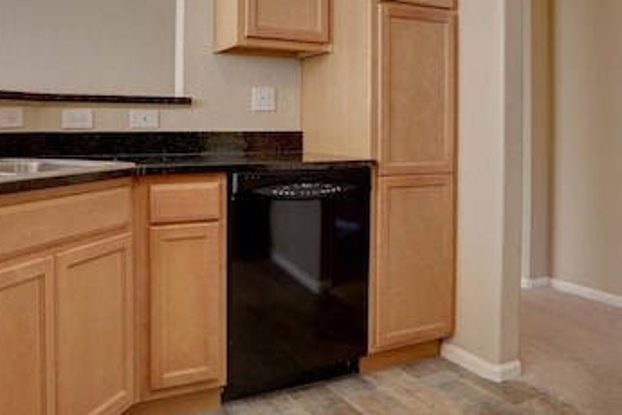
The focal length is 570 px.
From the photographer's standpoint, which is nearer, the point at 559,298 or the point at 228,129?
the point at 228,129

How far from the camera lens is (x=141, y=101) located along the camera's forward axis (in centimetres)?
233

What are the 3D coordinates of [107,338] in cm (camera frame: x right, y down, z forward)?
(-62, 39, 176)

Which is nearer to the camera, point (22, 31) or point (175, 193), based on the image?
point (175, 193)

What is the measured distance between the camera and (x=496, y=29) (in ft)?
7.33

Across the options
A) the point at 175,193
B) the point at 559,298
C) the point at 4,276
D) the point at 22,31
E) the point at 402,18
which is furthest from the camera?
the point at 22,31

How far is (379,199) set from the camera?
230 centimetres

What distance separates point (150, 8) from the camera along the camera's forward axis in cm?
527

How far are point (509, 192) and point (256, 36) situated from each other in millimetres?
1202

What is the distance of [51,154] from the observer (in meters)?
2.16

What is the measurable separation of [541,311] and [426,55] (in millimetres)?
1743

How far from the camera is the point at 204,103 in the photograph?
2501 mm

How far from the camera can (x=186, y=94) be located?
2.46 m

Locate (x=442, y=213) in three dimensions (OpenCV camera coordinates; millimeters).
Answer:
(561, 18, 2474)

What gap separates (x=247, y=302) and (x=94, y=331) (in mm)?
557

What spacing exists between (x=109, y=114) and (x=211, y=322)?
96 cm

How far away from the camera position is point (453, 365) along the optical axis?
2541 mm

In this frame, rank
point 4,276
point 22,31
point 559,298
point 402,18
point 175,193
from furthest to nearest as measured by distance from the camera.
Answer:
1. point 22,31
2. point 559,298
3. point 402,18
4. point 175,193
5. point 4,276

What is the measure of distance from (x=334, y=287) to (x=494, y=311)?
67 centimetres

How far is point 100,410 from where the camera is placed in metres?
1.76

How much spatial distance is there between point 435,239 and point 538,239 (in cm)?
160

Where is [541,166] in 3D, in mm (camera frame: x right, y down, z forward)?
(1496, -277, 3734)

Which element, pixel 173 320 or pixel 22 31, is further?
pixel 22 31
